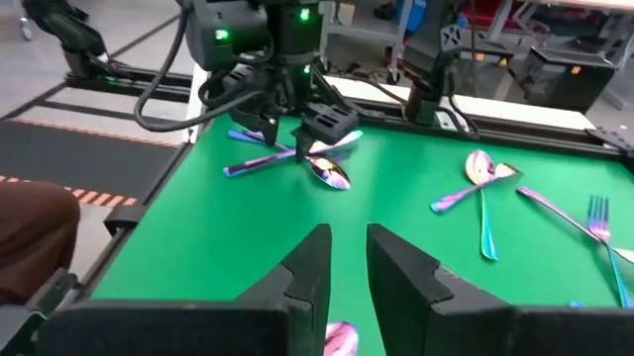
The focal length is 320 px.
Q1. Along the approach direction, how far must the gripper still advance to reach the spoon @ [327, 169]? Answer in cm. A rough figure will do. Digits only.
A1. 33

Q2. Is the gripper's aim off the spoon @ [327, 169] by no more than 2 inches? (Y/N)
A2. N

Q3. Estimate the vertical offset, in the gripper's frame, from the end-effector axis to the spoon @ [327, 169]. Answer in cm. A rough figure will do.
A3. 9 down

